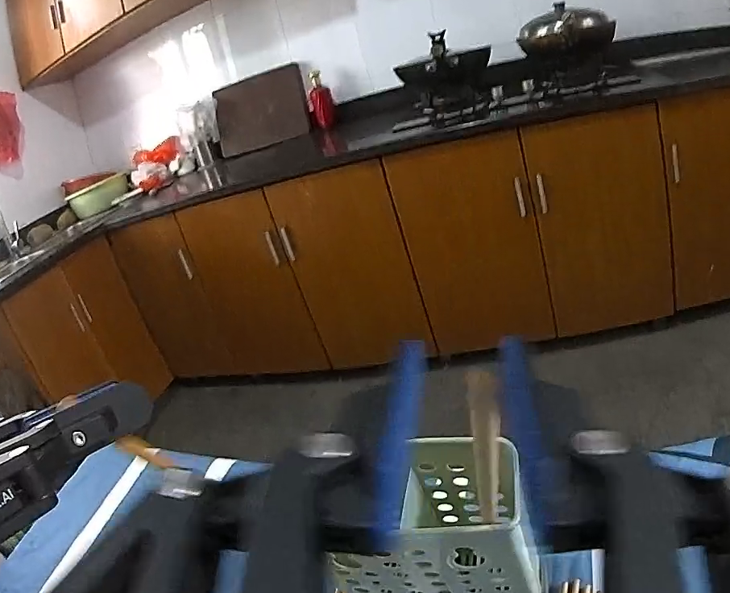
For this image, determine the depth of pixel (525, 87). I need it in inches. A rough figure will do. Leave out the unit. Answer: 50
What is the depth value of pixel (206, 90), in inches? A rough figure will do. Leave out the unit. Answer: 77
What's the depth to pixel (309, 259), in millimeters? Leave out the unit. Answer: 1519
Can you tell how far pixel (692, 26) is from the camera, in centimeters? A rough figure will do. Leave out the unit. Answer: 130
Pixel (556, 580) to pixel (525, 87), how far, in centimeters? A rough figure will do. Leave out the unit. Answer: 130
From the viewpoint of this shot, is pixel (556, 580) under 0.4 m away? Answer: Yep.
